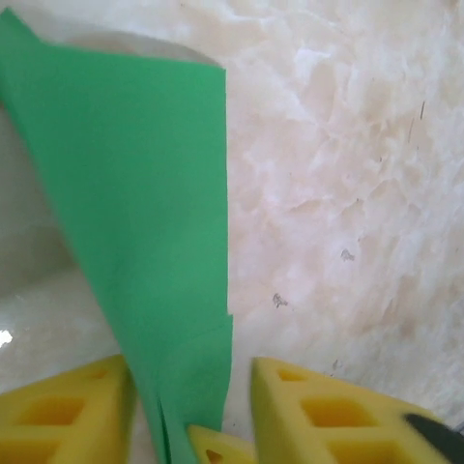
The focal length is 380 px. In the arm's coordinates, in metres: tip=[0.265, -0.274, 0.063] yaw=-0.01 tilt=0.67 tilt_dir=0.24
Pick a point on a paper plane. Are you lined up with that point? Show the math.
Paper plane: at (149, 193)
Where the gripper would land if it went straight down: (113, 305)
Error right in the image: about 0.016 m
Error up in the image: about 0.036 m
Image right, in the arm's axes = (cos(yaw), sin(yaw)) = (cos(-0.01), sin(-0.01)) = (1.000, -0.010)
Image up, in the arm's axes = (-sin(yaw), cos(yaw)) = (0.010, 1.000)
Move = error right * image right + error up * image up = 0.016 * (1.000, -0.010) + 0.036 * (0.010, 1.000) = (0.016, 0.036) m
New position = tip + move = (0.265, -0.274) + (0.016, 0.036) = (0.281, -0.238) m
Distance to move = sqrt(0.016^2 + 0.036^2) = 0.039 m
Lined up (within 0.02 m)? 0.039 >= 0.02, so no
